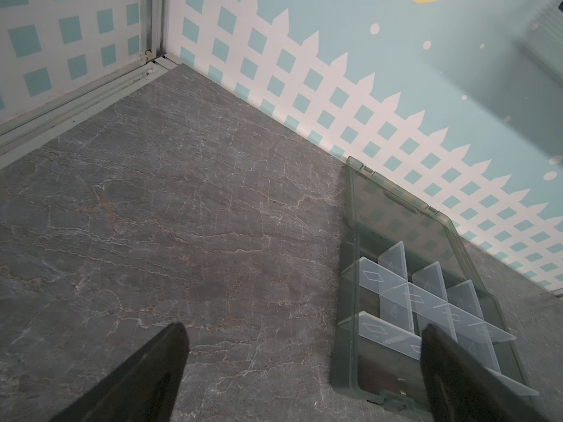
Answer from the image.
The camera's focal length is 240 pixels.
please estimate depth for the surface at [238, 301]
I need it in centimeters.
26.5 centimeters
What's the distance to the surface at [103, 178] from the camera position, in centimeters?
27.9 centimeters
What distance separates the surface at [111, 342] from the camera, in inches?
8.3 inches
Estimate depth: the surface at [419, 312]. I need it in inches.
13.6 inches
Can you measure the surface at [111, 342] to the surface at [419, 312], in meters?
0.377 meters
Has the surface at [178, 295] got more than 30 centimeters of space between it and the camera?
No
